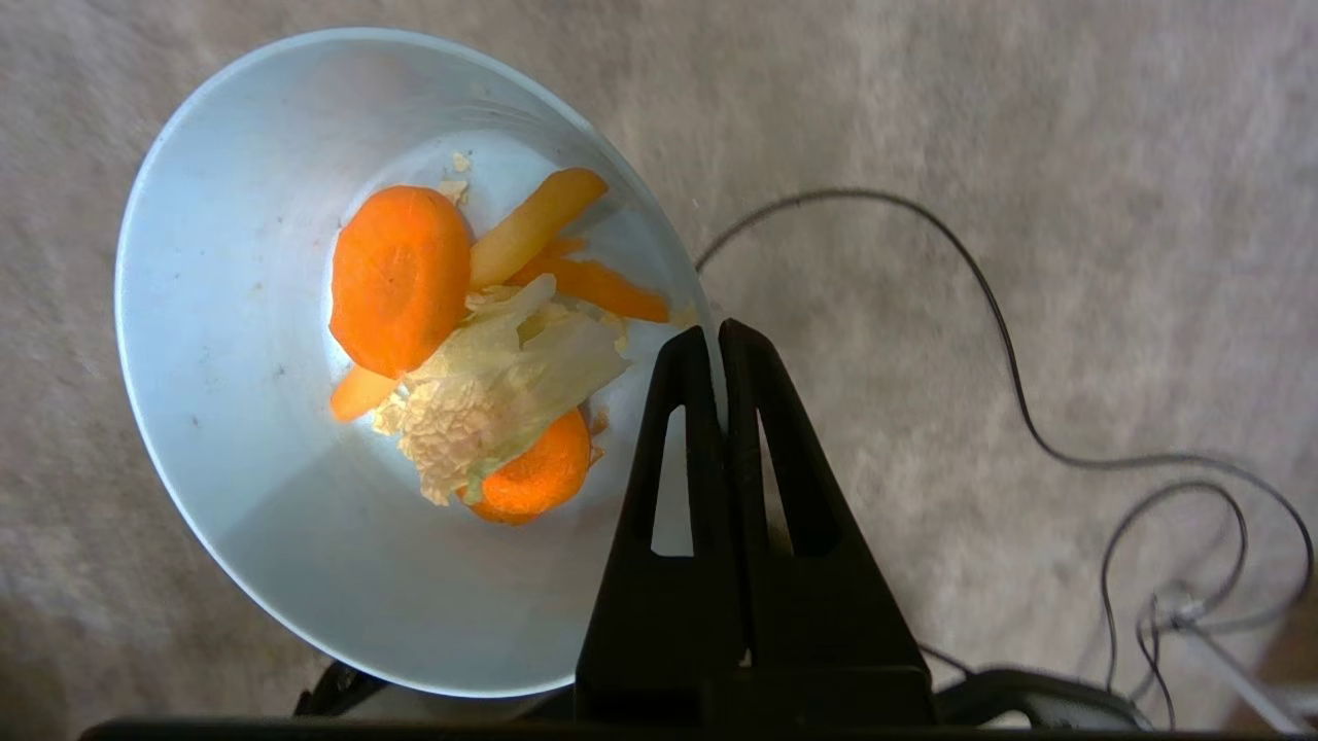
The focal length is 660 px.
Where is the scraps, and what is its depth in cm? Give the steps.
Position in the image: (464, 341)
Opposite edges: (499, 221), (499, 522)
Size in the image = 522 − 221 = 301 px
Physical size ≈ 6.6 cm
Depth = focal length × physical size ÷ size in the image = 660 × 6.6 ÷ 301 = 14.5 cm
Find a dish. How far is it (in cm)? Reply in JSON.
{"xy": [237, 341], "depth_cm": 14.2}
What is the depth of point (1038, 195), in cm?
66.2
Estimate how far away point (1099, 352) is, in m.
0.75
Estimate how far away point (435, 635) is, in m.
0.14
